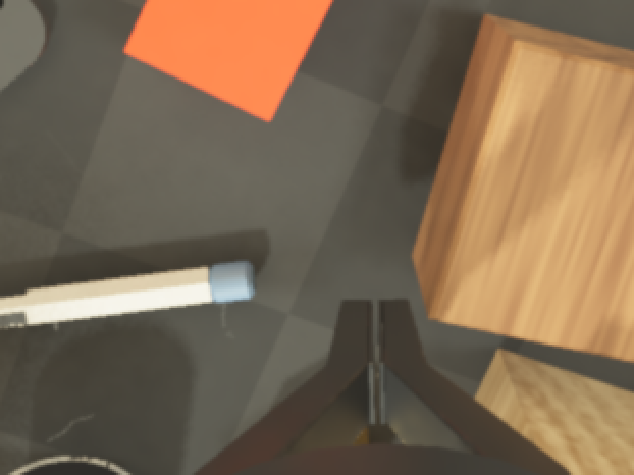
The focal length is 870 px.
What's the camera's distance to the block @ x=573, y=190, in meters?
The block @ x=573, y=190 sits 0.154 m from the camera.

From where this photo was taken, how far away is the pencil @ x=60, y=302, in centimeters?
The pencil @ x=60, y=302 appears at a camera distance of 18.7 cm.

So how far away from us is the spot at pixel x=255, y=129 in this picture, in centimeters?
The range from the camera to the spot at pixel x=255, y=129 is 18.0 cm.

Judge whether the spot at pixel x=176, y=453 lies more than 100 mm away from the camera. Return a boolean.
true

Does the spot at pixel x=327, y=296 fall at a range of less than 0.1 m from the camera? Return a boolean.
false

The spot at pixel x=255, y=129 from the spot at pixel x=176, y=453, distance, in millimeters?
Going straight from the spot at pixel x=255, y=129 to the spot at pixel x=176, y=453 covers 81 mm.

